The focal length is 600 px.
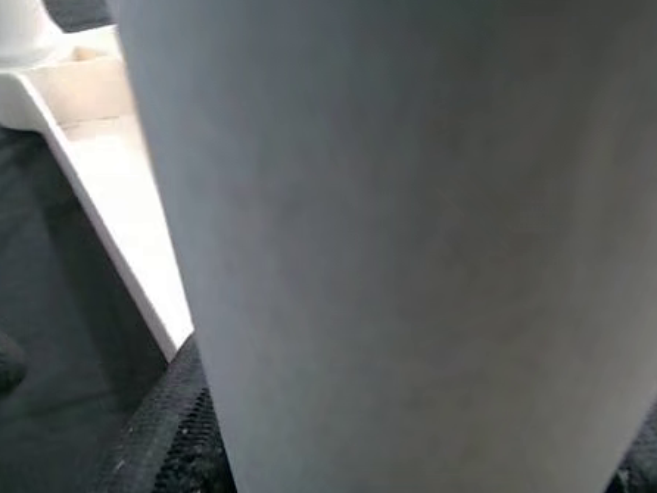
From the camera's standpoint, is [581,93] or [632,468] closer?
[581,93]

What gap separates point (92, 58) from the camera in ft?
1.200

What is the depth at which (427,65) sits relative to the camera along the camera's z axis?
0.039 meters

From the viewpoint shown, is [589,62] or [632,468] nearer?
[589,62]

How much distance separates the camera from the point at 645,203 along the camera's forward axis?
0.143ft

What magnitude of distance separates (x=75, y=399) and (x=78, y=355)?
2.0cm

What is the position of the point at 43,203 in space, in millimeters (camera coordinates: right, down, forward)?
(-150, -23, 314)

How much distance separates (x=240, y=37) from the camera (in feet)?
0.130

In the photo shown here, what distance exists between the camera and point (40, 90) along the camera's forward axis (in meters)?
0.360

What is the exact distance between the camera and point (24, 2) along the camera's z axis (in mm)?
361

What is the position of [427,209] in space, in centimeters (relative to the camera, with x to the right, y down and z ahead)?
(0.7, -0.3, 4.4)

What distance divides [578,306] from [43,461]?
0.660 ft

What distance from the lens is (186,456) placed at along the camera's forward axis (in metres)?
0.062

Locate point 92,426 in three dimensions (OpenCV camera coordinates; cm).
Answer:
(-8.2, 6.3, 20.9)

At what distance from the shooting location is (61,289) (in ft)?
0.855

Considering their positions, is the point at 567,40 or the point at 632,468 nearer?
the point at 567,40

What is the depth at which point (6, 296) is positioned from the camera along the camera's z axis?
257 mm
